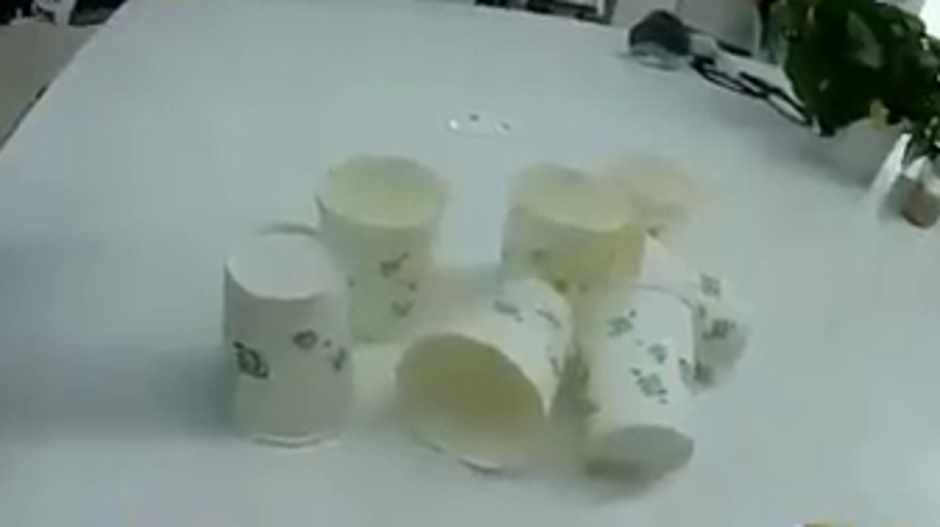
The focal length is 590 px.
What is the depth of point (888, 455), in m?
0.34
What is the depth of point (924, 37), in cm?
65.9
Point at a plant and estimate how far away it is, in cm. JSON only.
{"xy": [860, 59], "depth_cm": 66.6}
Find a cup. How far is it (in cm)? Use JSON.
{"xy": [483, 380], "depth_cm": 25.6}
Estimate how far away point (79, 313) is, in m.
0.28
